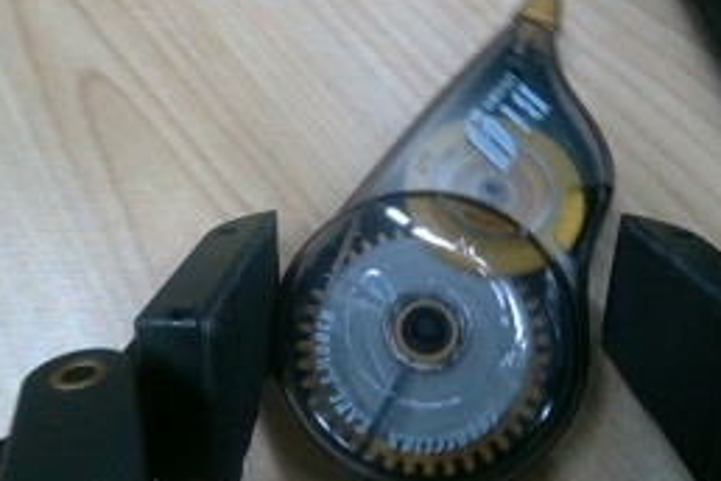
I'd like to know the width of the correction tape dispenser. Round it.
approx. 4 cm
